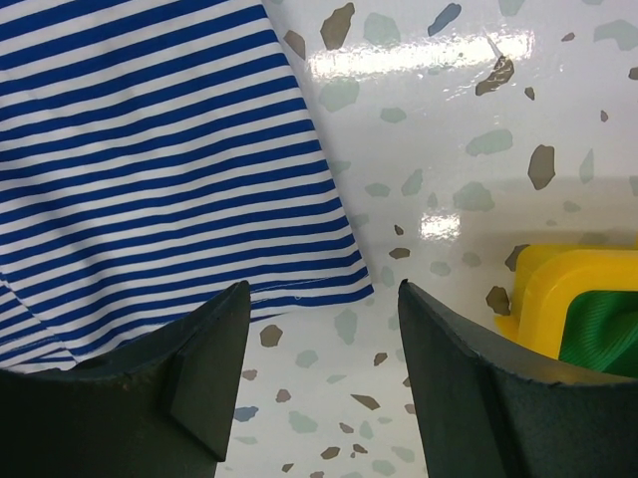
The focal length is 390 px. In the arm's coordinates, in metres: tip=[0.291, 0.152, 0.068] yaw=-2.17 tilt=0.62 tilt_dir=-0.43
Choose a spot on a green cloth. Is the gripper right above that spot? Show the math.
Green cloth: at (601, 328)
Going straight down, the gripper lands at: (337, 252)
Error right in the picture: about 0.119 m
Error up in the picture: about -0.024 m
Picture right, in the arm's axes = (cos(yaw), sin(yaw)) = (cos(-2.17), sin(-2.17)) = (-0.564, -0.826)
Picture up, in the arm's axes = (-sin(yaw), cos(yaw)) = (0.826, -0.564)
Move = error right * picture right + error up * picture up = 0.119 * (-0.564, -0.826) + (-0.024) * (0.826, -0.564) = (-0.087, -0.085) m
Goal = tip + move = (0.291, 0.152) + (-0.087, -0.085) = (0.204, 0.067) m
Length of the move = sqrt((-0.087)^2 + (-0.085)^2) = 0.122 m
Lined up (within 0.02 m)? 0.122 >= 0.02, so no
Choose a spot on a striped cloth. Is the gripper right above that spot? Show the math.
Striped cloth: at (164, 174)
Going straight down, the gripper lands at: (337, 252)
Error right in the picture: about -0.087 m
Error up in the picture: about 0.039 m
Picture right, in the arm's axes = (cos(yaw), sin(yaw)) = (cos(-2.17), sin(-2.17)) = (-0.564, -0.826)
Picture up, in the arm's axes = (-sin(yaw), cos(yaw)) = (0.826, -0.564)
Move = error right * picture right + error up * picture up = -0.087 * (-0.564, -0.826) + 0.039 * (0.826, -0.564) = (0.081, 0.050) m
Goal = tip + move = (0.291, 0.152) + (0.081, 0.050) = (0.372, 0.202) m
Length of the move = sqrt(0.081^2 + 0.050^2) = 0.095 m
Lined up (within 0.02 m)? 0.095 >= 0.02, so no
